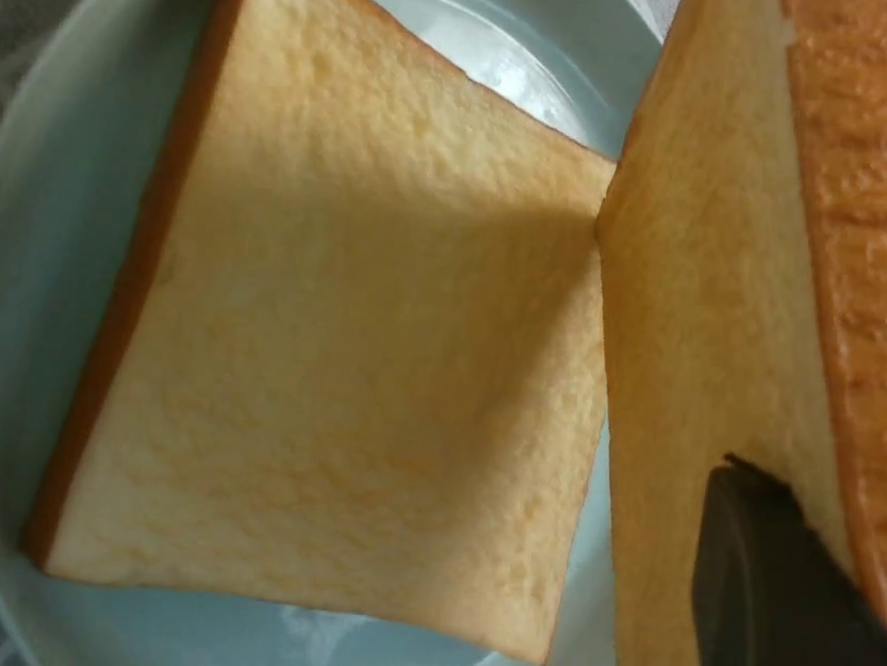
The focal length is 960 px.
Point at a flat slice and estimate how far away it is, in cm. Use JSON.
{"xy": [350, 346], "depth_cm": 17.9}
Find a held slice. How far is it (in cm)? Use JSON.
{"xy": [872, 220], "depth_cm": 9.9}
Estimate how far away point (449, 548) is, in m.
0.193
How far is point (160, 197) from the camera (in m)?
0.165
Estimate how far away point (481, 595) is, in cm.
19.7
